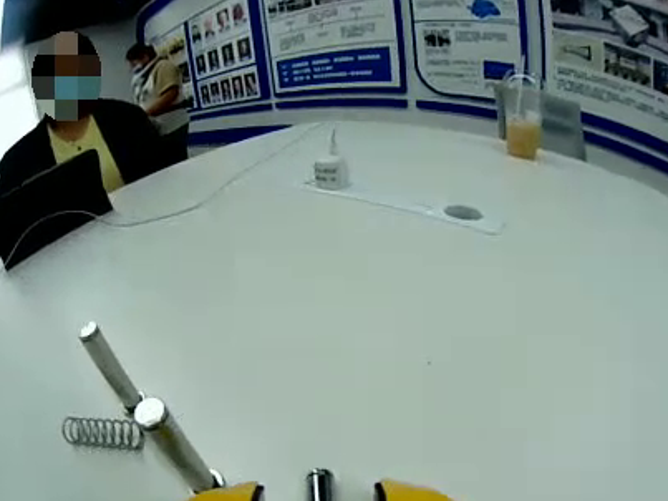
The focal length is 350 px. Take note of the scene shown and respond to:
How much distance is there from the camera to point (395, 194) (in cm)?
41.1

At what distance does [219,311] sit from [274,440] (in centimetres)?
11.6

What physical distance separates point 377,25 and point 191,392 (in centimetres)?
238.7

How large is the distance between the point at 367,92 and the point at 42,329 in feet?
7.801

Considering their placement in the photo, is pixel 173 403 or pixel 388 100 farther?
pixel 388 100

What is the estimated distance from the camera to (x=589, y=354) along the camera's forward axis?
0.552ft

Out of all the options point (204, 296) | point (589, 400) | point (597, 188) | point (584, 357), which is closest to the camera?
point (589, 400)

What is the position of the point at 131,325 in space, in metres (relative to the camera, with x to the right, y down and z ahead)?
(-0.151, 0.050, 0.225)

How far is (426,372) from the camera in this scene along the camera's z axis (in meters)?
0.171

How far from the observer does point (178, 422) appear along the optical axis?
149mm

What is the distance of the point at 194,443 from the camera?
138 millimetres

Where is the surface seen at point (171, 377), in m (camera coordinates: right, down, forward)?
(-0.096, 0.071, 0.178)

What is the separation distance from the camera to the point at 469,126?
192.6cm

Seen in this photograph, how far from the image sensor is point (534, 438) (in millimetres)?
126

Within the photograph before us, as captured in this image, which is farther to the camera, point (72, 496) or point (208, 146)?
point (208, 146)

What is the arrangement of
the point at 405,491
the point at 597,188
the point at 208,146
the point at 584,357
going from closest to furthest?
the point at 405,491, the point at 584,357, the point at 597,188, the point at 208,146

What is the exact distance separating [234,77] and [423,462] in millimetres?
3421

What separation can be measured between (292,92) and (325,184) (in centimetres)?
252.6

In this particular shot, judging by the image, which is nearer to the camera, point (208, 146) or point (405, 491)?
point (405, 491)

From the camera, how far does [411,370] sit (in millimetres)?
174

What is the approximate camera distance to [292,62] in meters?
2.467

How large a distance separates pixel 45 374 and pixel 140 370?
3.71 inches

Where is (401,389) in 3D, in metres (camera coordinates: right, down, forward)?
(0.035, 0.068, 0.163)
